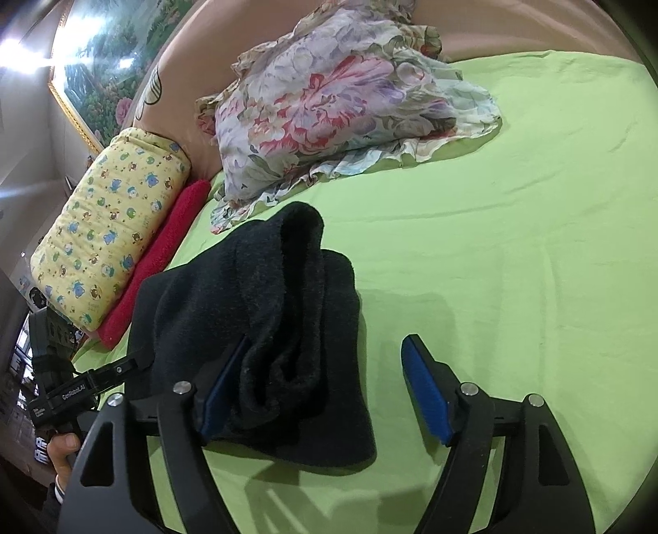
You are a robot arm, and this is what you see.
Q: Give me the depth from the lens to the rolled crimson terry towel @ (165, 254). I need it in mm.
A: About 447 mm.
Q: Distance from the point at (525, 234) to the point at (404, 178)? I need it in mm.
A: About 121 mm.
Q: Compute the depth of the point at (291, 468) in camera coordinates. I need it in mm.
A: About 116 mm.
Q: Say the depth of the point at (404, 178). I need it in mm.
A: About 207 mm.
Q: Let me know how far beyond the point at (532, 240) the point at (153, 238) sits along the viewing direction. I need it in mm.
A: About 372 mm.
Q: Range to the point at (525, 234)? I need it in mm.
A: About 114 mm.
